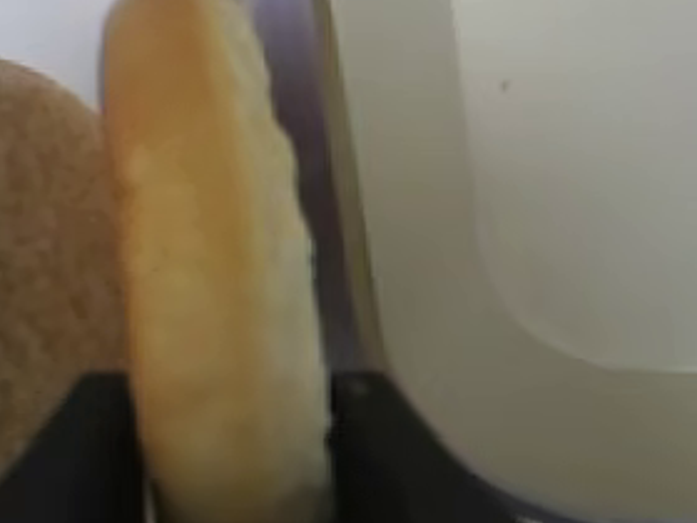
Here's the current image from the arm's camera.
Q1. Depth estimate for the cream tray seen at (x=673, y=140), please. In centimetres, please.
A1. 16

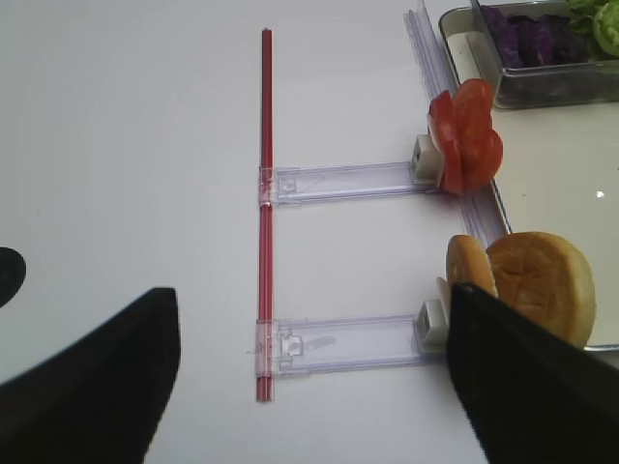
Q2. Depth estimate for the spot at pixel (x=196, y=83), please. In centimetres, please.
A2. 50

